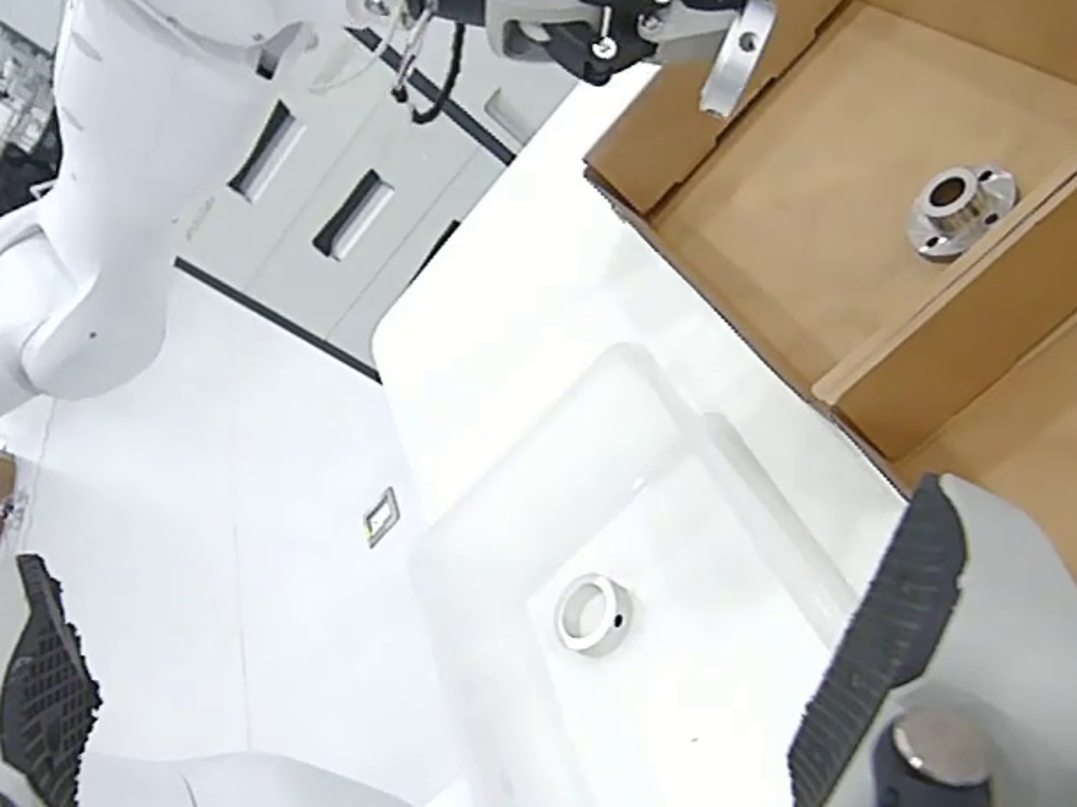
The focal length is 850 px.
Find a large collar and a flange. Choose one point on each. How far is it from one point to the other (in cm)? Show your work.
Large collar: at (737, 57), depth ~ 35.8 cm
Flange: at (961, 210), depth ~ 42.5 cm
Gap in the image plane ~ 14.5 cm
Depth gap = 42.5 - 35.8 = 6.7 cm
Distance = sqrt(gap in the image plane**2 + depth gap**2) = sqrt(14.5**2 + 6.7**2) = 16.0 cm
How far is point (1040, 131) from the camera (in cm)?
42.6
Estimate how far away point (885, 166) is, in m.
0.493
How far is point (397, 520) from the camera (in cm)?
212.8
